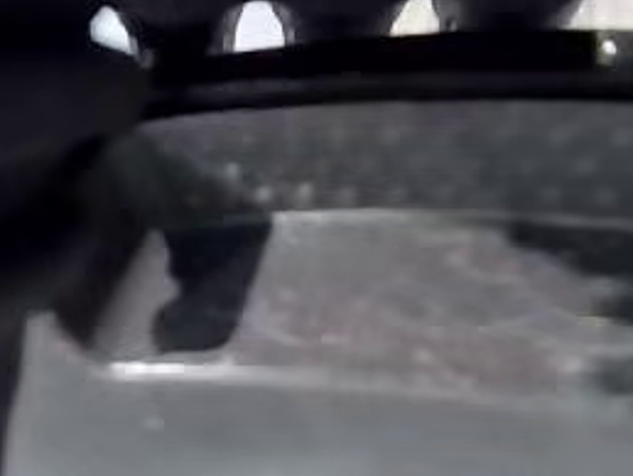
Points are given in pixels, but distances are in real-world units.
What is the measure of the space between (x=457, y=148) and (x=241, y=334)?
35 millimetres

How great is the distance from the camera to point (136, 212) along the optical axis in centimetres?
9.2

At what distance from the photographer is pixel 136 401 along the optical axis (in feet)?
0.360

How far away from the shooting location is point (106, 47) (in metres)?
0.070

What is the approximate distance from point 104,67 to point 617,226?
0.057 m

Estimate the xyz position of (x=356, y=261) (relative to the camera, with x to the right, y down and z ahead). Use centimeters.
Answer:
(0.5, 0.3, 9.5)

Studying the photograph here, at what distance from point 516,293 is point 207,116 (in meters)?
0.041

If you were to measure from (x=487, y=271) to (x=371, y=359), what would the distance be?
18mm

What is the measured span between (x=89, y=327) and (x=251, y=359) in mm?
22

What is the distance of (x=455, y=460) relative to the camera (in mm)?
104

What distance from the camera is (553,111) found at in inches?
3.22

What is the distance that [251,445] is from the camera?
0.361 ft

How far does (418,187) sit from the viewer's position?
9.0 cm

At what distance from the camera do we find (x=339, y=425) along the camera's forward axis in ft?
0.343

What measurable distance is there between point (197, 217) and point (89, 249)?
2.1 cm

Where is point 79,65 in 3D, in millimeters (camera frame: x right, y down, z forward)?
(-18, -13, 64)

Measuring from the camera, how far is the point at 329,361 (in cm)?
9.7

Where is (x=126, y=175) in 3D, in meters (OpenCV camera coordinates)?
(-0.021, -0.007, 0.089)
